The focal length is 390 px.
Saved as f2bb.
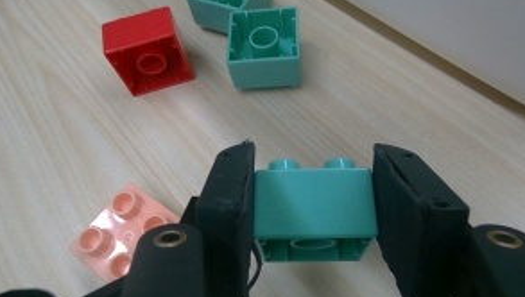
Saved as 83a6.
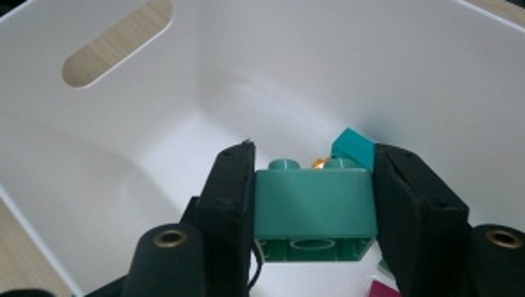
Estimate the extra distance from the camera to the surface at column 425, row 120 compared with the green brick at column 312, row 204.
Looks like 0.135 metres.
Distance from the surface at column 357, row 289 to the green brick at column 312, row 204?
About 0.175 metres, straight-line.
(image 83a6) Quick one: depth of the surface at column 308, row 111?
Maybe 0.311 metres.
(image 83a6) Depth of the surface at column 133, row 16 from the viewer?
I'd say 0.415 metres.
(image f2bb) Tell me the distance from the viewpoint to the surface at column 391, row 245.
Roughly 0.086 metres.
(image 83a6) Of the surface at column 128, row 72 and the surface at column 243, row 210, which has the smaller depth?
It's the surface at column 243, row 210.
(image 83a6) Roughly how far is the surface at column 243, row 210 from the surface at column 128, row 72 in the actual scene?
My estimate is 0.216 metres.
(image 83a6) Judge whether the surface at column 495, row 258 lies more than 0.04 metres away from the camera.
Yes.
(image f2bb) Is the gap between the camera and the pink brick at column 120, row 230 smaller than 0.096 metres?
No.
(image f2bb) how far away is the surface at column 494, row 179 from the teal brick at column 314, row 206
Approximately 0.096 metres.
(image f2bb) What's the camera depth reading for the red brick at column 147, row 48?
About 0.175 metres from the camera.
